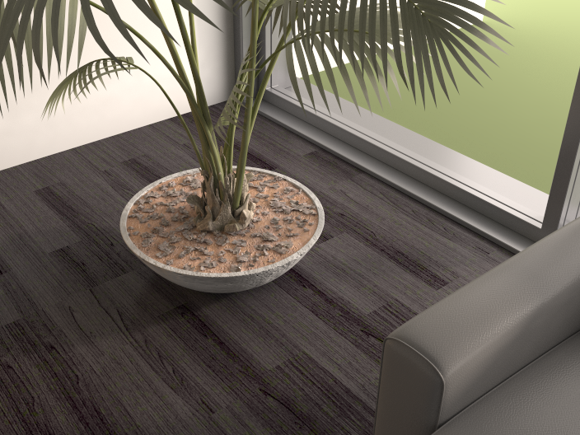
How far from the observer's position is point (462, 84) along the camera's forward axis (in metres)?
3.60

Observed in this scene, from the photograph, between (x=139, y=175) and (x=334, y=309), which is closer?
(x=334, y=309)

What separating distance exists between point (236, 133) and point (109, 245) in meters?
0.92

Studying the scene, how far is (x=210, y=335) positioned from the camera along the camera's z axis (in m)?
2.05

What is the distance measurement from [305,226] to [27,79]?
4.25 ft

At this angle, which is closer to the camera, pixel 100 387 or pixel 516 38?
pixel 100 387

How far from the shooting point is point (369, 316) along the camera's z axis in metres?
2.13

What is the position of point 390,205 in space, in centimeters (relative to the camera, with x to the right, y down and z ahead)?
(36, -4, 265)

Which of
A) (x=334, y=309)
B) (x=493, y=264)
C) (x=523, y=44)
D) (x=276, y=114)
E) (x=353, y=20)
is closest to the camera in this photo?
(x=353, y=20)

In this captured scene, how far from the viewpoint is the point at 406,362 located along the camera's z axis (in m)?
1.26

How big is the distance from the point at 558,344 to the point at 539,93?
2.31 metres

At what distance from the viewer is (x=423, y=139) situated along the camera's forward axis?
3.05 metres

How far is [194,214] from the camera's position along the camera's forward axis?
2.24 m

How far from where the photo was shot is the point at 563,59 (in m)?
3.90

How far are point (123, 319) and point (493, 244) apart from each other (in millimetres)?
1225

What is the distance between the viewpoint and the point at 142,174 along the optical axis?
2814 mm

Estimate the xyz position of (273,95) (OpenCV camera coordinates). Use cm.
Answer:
(-8, -55, 330)

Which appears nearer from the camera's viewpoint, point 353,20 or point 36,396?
point 353,20

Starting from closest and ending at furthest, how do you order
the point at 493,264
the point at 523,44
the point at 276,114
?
1. the point at 493,264
2. the point at 276,114
3. the point at 523,44

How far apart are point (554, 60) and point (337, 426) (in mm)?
2806

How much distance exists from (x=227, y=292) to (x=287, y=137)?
1.06 metres

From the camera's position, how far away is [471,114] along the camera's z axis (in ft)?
10.9

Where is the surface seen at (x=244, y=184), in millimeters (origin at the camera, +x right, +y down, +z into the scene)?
(-137, -100, 2175)
